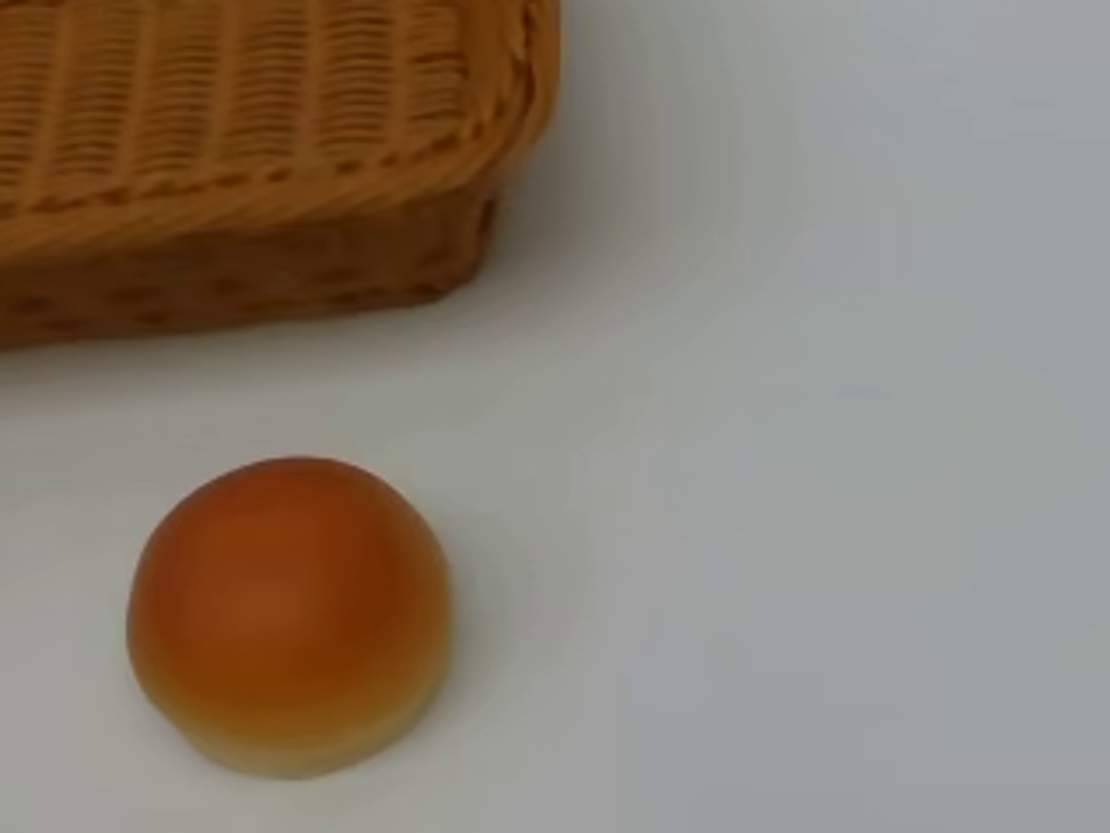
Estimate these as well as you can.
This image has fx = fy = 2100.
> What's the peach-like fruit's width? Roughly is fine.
The peach-like fruit: about 7 centimetres.
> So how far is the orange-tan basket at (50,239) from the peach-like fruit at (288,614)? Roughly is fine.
Estimated: 12 centimetres.
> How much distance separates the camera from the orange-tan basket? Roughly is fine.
The depth is 48 centimetres.
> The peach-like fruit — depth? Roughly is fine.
Roughly 42 centimetres.
